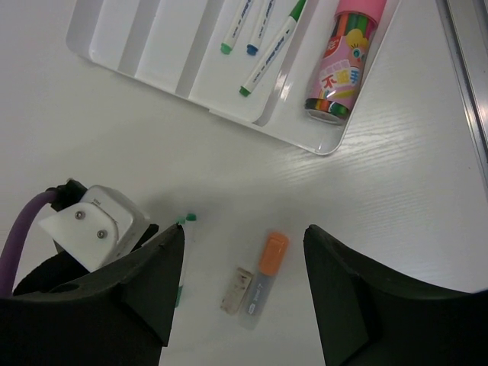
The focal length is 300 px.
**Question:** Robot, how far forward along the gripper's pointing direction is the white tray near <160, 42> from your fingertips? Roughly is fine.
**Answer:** Estimated 0.29 metres.

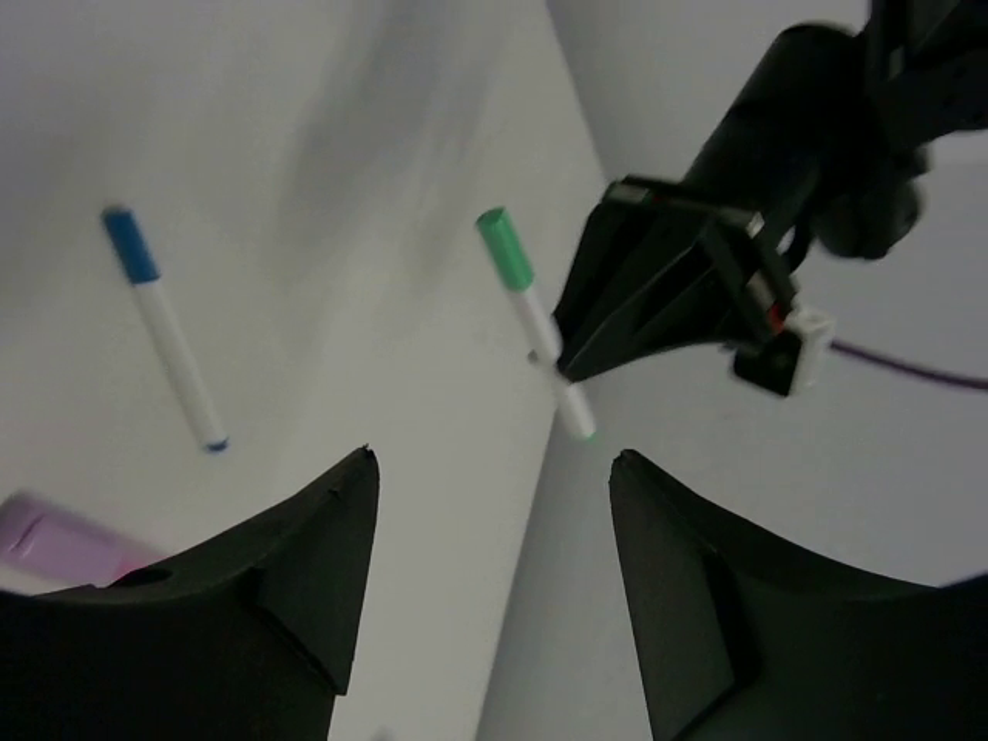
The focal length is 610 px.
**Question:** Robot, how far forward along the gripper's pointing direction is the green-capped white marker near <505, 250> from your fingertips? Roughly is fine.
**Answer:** Estimated 0.10 metres.

